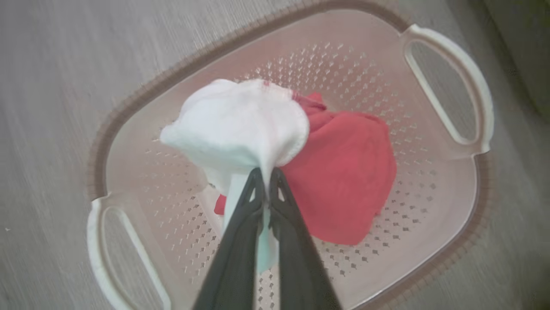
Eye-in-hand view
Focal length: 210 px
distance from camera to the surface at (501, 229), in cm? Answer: 30.5 cm
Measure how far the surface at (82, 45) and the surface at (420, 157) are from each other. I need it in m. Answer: 0.508 m
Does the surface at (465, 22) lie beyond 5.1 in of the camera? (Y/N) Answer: Y
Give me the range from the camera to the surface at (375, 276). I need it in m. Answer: 0.182 m
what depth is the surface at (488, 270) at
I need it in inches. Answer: 11.8 in
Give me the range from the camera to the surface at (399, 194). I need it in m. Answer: 0.231 m
